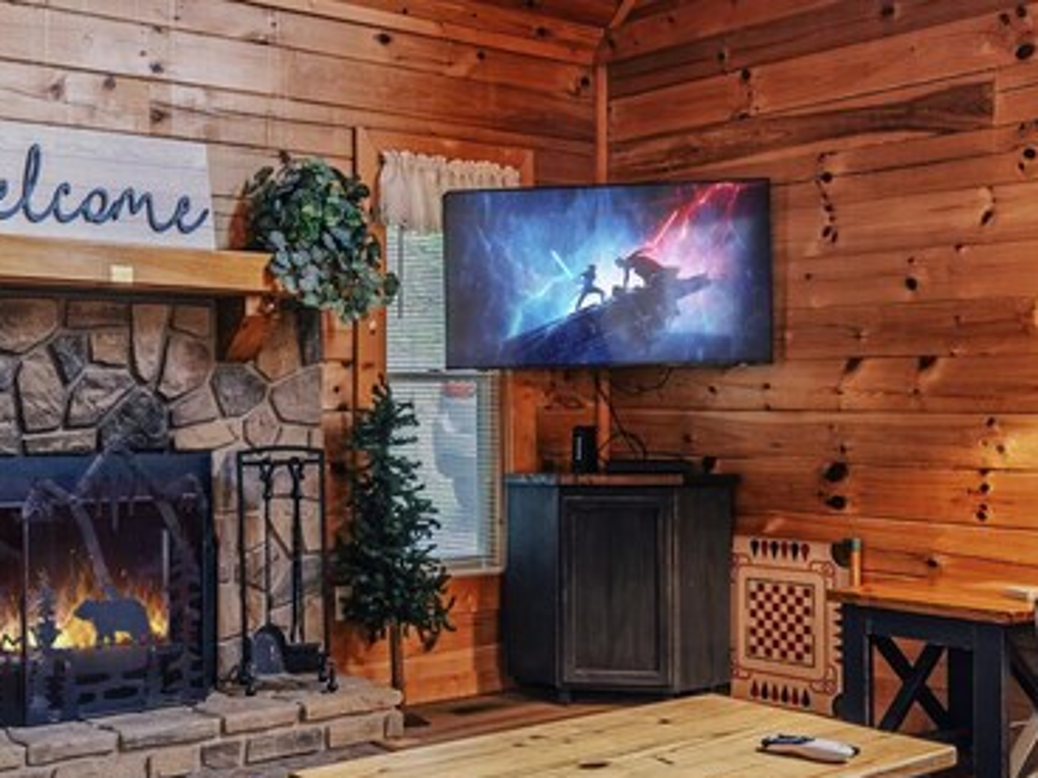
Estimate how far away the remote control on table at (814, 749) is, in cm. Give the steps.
Edges: (760, 740), (856, 757)
Actual span ~ 19.1 cm
Apparent span = sqrt((856 - 760)**2 + (757 - 740)**2) = 97 px
Focal length ~ 1420 px
Depth = focal length * actual span / apparent span = 1420 * 19.1 / 97 = 279.6 cm
